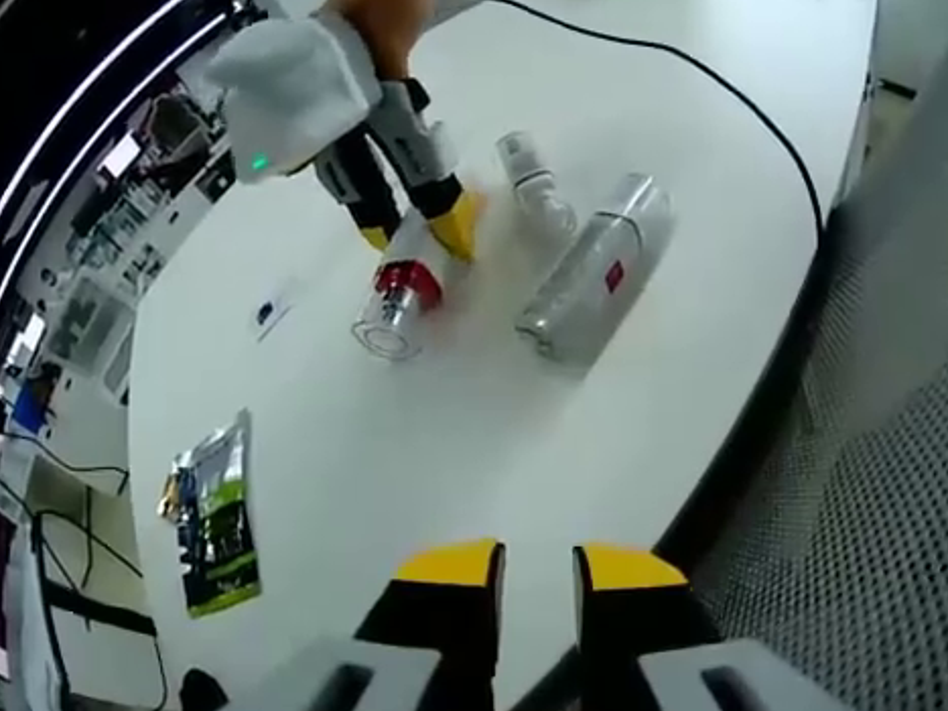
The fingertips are 2.3 in off the tabletop.
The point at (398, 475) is 0.0 in above the tabletop.
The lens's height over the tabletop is 7.2 in.
